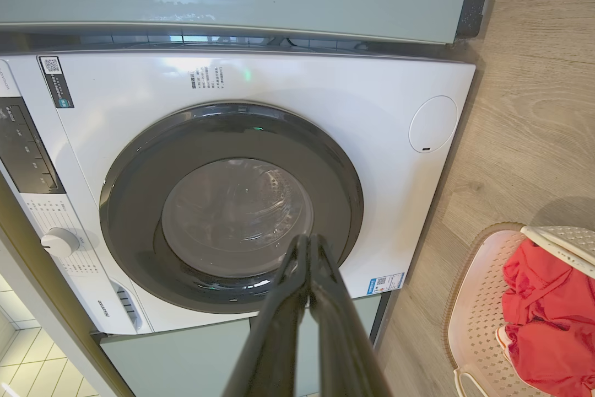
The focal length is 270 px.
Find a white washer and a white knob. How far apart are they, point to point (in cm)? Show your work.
White washer: at (298, 139), depth ≈ 46.3 cm
White knob: at (58, 241), depth ≈ 47.9 cm
Offset across the image ≈ 47.0 cm
Depth offset = 47.9 - 46.3 = 1.6 cm
Total distance = √(offset across the image² + depth offset²) = √(47.0² + 1.6²) = 47.0 cm
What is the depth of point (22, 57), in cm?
35.7
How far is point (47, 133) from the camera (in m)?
0.406
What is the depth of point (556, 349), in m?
0.361
